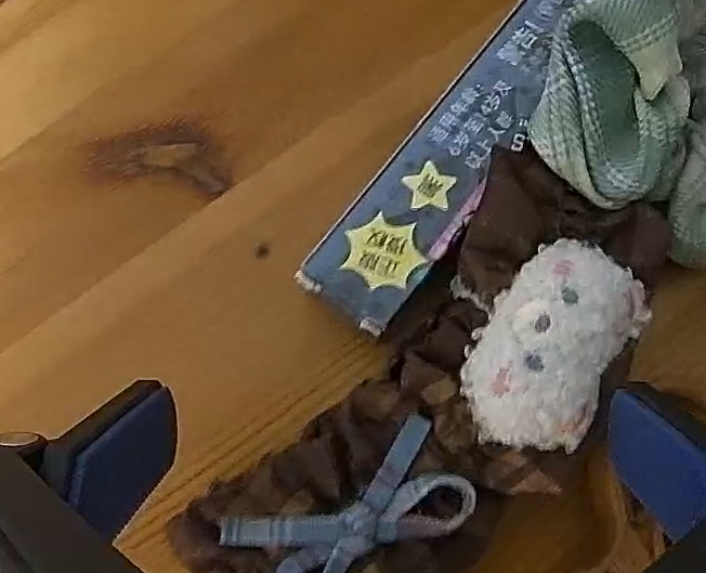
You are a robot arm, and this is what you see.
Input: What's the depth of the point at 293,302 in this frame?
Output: Somewhere near 184 mm.
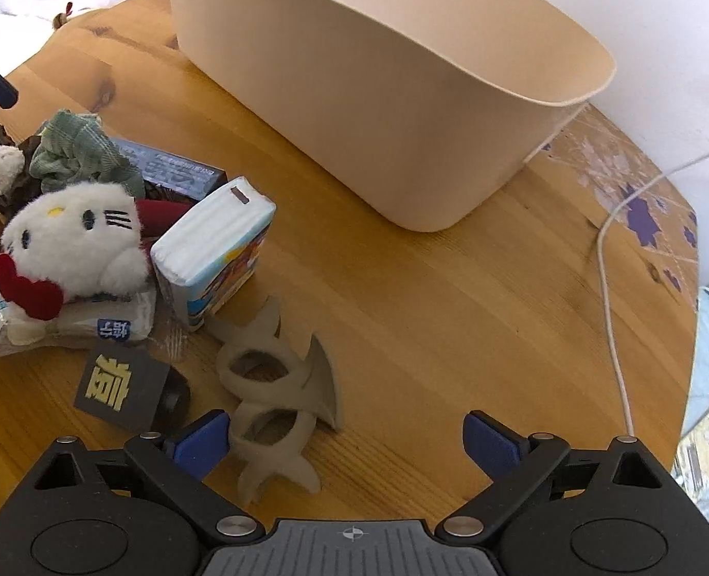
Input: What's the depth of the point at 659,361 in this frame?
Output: Somewhere near 230 mm.
